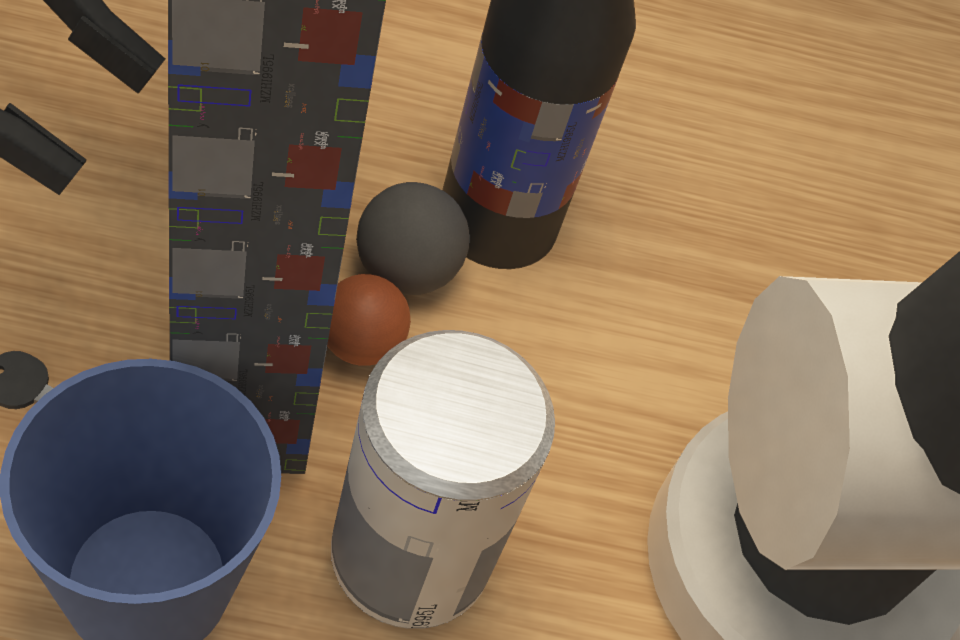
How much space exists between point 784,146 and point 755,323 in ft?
0.842

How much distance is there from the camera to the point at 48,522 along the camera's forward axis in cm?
48.9

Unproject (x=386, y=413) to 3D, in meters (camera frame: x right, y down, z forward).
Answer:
(-0.031, 0.031, 0.448)

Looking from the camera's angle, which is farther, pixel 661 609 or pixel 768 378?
pixel 661 609

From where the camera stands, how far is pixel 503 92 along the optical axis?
0.556 meters

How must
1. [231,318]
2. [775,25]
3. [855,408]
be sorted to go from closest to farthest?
[855,408]
[231,318]
[775,25]

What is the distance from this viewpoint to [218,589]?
0.451m

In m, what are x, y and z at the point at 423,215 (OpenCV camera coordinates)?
(-0.025, -0.045, 0.589)

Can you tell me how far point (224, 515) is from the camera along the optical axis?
0.520m

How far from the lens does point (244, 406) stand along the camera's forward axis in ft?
1.555

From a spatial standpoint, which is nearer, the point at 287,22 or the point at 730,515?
the point at 287,22

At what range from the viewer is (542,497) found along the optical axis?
580mm

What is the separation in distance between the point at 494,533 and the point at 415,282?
0.157 metres

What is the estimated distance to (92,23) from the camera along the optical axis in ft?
1.725

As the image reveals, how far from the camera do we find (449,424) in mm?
450

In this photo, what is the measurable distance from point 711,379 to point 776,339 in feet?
0.511

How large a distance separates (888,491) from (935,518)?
0.021 meters

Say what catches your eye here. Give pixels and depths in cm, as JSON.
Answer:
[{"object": "can", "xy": [438, 475], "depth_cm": 43.9}]
